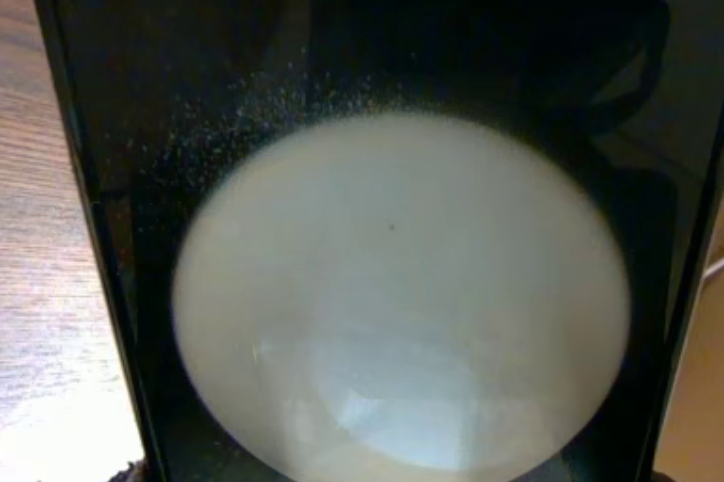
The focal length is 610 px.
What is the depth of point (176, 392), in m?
0.081
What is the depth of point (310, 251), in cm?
7.5
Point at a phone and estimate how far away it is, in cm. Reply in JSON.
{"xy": [579, 49], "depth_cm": 6.5}
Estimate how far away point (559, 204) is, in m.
0.073
